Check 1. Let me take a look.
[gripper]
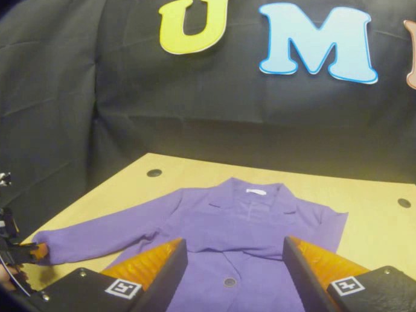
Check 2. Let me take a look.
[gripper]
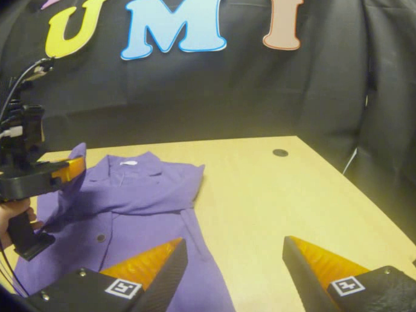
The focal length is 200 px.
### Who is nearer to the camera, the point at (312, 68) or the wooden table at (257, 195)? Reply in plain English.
For the point at (312, 68) versus the wooden table at (257, 195), closer to the camera is the wooden table at (257, 195).

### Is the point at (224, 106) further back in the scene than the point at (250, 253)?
Yes

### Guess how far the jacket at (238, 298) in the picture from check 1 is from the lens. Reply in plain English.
Looking through the camera, the jacket at (238, 298) in the picture from check 1 is about 0.214 metres away.

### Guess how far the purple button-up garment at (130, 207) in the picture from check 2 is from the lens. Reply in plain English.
The purple button-up garment at (130, 207) in the picture from check 2 is at a depth of 0.360 metres.

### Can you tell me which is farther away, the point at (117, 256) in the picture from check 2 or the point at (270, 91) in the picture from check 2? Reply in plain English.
Of the point at (117, 256) in the picture from check 2 and the point at (270, 91) in the picture from check 2, the one farther from the camera is the point at (270, 91) in the picture from check 2.

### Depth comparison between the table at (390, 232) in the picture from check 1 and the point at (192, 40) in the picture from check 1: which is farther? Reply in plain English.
Seen from the camera, of the table at (390, 232) in the picture from check 1 and the point at (192, 40) in the picture from check 1 the further one is the point at (192, 40) in the picture from check 1.

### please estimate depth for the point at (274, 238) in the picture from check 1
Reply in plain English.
Seen from the camera, the point at (274, 238) in the picture from check 1 lies at a depth of 0.327 metres.

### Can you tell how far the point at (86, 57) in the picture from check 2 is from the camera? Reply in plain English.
From the lens, the point at (86, 57) in the picture from check 2 is about 0.504 metres away.

